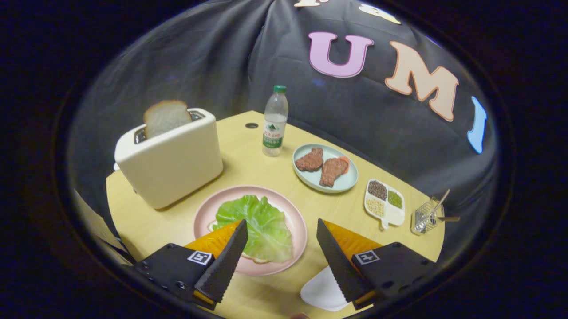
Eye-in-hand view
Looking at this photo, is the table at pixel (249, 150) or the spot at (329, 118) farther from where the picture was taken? spot at (329, 118)
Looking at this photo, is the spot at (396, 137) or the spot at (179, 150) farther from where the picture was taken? spot at (396, 137)
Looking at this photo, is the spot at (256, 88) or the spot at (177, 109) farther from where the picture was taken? spot at (256, 88)
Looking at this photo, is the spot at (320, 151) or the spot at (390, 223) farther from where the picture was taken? spot at (320, 151)
